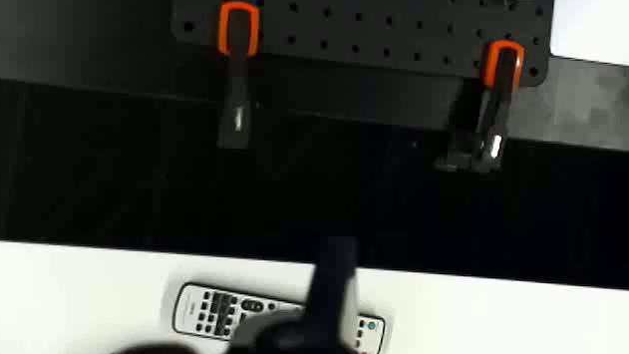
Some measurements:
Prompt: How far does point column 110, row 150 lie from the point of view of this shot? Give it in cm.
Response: about 145.9 centimeters

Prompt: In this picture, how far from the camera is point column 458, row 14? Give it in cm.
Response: about 72.6 centimeters

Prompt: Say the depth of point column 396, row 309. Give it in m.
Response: about 0.751 meters

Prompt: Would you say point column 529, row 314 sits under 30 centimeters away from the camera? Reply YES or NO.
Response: NO

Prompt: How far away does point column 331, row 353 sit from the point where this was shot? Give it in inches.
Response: about 4.4 inches

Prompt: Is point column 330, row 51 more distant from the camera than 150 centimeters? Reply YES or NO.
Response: NO

